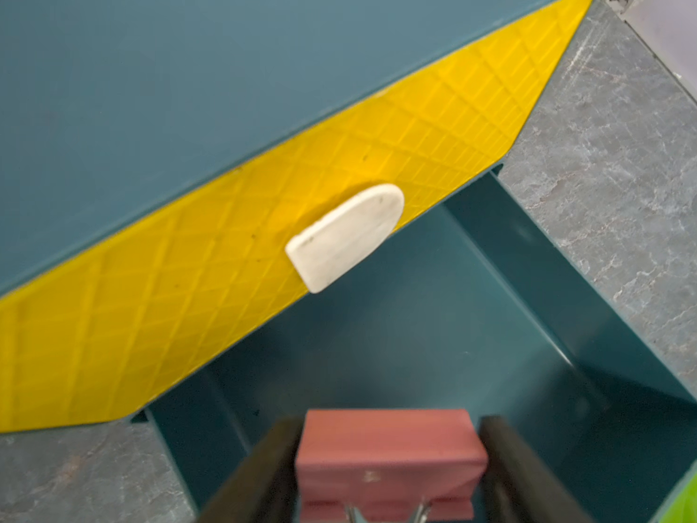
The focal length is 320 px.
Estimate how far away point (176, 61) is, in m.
0.072
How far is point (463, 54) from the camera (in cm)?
7.7
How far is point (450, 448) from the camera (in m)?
0.076
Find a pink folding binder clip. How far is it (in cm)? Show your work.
Pixel: (388, 464)
Endpoints: (296, 474), (482, 474)
Apparent span = 482 - 296 = 186 px
Physical span ≈ 4.4 cm
Distance = focal length * physical span / apparent span = 320 * 4.4 / 186 = 7.6 cm
